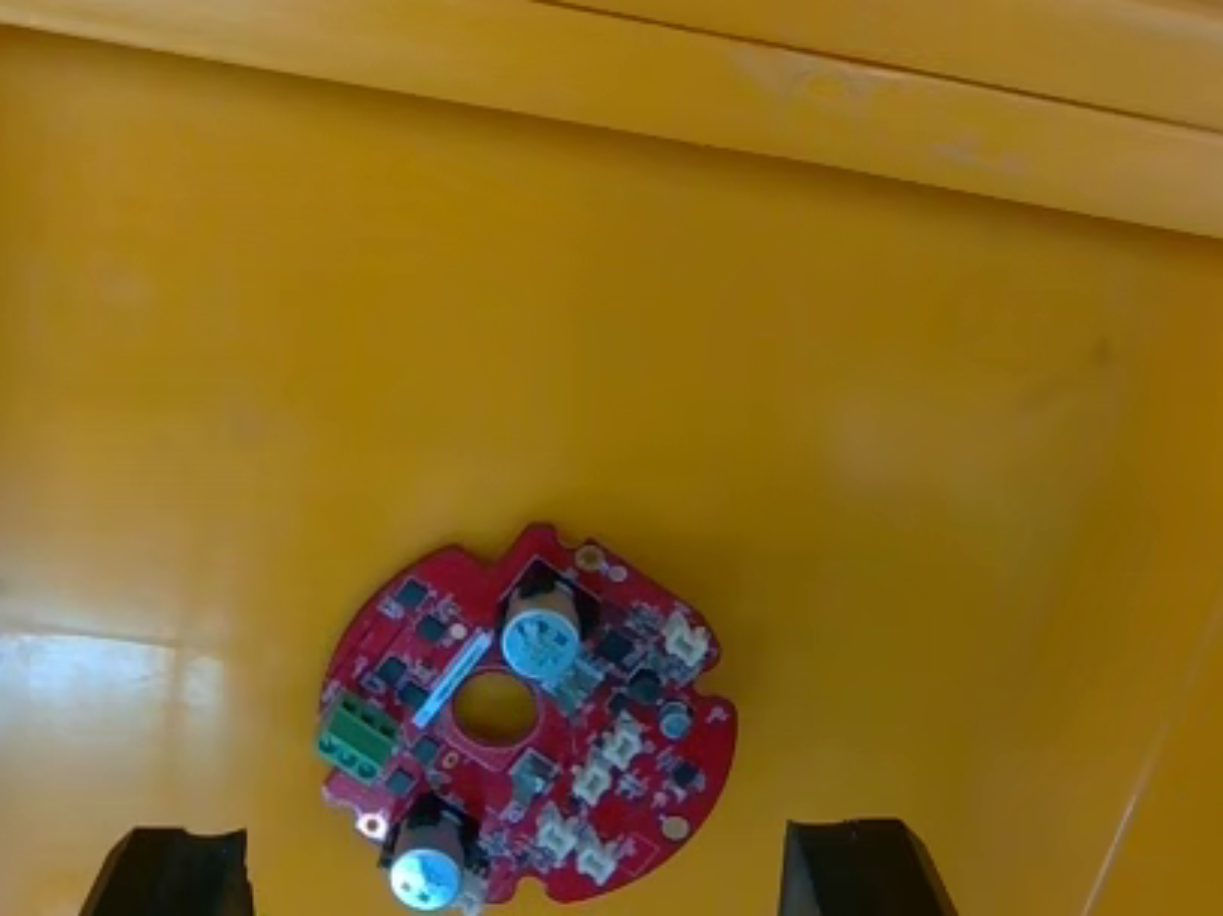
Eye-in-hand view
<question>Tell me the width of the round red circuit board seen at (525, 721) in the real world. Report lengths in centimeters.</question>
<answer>~9.1 centimeters</answer>
